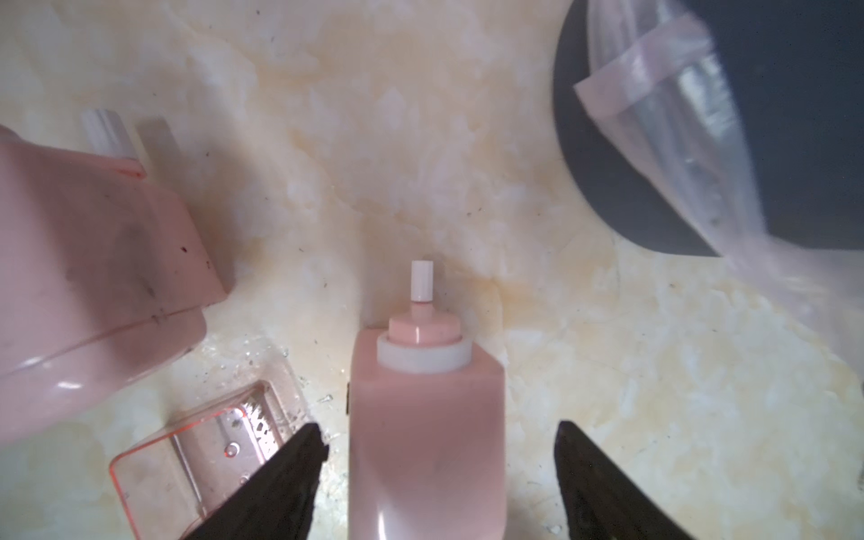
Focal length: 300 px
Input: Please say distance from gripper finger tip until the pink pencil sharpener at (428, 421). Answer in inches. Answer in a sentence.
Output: The pink pencil sharpener at (428, 421) sits 0.2 in from the gripper's fingertips.
